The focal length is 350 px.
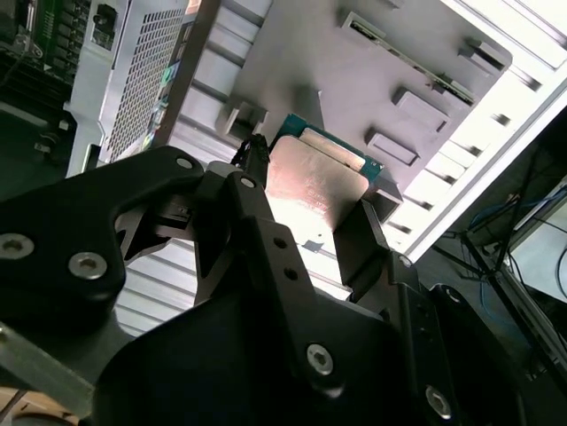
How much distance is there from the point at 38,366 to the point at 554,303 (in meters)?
2.064

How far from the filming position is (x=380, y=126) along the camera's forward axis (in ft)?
1.177

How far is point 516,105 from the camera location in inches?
13.75

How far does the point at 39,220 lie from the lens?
0.225 ft

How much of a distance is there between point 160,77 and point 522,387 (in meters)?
0.296

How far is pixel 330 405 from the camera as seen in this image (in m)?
0.063

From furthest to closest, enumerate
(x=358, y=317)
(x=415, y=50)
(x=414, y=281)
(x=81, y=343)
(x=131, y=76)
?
1. (x=415, y=50)
2. (x=131, y=76)
3. (x=414, y=281)
4. (x=358, y=317)
5. (x=81, y=343)

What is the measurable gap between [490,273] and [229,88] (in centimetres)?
106.8

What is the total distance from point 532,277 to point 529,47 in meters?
1.374

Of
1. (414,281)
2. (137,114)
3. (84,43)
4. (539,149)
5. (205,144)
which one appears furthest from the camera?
(539,149)

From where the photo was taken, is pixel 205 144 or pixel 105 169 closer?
pixel 105 169

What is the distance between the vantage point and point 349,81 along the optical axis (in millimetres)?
337

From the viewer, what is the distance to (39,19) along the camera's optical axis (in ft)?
0.994

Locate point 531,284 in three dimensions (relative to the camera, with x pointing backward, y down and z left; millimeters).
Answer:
(-1404, 300, -1007)

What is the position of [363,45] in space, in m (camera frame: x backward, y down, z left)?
(-0.320, -0.151, -0.075)

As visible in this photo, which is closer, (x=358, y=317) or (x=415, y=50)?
(x=358, y=317)

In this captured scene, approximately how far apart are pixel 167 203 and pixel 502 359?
10.5 cm

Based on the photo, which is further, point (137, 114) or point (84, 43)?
point (137, 114)

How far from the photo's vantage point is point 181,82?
330mm

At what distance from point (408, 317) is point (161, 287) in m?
0.467

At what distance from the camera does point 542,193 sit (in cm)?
131.5

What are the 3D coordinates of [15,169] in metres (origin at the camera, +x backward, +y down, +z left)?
(-0.288, -0.034, 0.222)

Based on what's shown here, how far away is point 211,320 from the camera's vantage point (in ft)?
0.230
